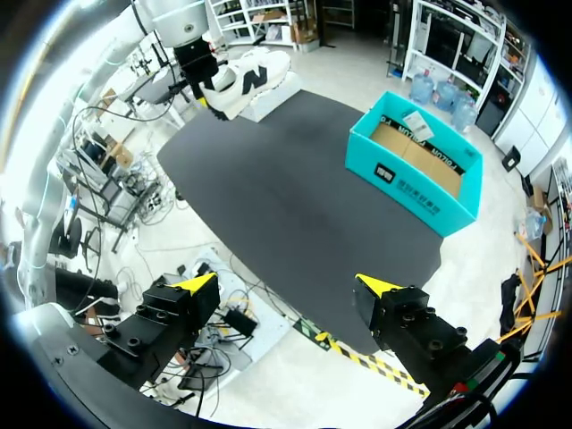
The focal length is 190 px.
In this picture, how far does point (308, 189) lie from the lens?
555mm

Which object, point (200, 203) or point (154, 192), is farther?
point (154, 192)

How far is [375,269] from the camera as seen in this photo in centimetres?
43.7

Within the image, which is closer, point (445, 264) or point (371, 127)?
point (371, 127)

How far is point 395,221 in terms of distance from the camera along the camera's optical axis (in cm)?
47.6

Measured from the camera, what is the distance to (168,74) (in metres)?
1.410

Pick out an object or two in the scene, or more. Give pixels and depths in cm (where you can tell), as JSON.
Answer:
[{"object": "teal shoebox", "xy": [416, 165]}, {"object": "shoe", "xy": [241, 79], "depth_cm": 38.0}]

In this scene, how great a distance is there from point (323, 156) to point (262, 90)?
285 mm

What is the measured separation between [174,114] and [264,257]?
1.711 metres

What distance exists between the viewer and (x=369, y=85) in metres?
1.906

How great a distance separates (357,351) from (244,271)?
38.67 inches

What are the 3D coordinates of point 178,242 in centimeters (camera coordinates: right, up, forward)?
(-93.8, -27.4, 141.9)

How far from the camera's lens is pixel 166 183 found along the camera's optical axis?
5.591ft

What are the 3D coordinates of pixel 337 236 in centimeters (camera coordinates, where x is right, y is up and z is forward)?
(13.2, -6.8, 48.8)

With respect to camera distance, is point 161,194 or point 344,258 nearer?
point 344,258

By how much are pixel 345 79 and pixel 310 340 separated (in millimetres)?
2863

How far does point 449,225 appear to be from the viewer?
0.372 m

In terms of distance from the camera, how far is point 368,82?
1.936 m
